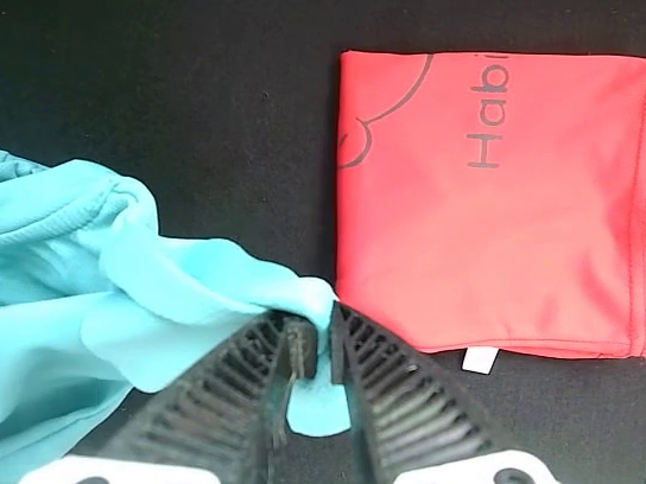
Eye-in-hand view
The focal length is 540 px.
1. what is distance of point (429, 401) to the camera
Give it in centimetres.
9.5 centimetres
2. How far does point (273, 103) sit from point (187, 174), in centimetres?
5.7 centimetres
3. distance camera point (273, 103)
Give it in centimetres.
27.4 centimetres
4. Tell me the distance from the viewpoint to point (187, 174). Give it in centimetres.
27.4 centimetres
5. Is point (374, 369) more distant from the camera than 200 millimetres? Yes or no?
no
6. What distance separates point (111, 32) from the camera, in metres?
0.271 metres
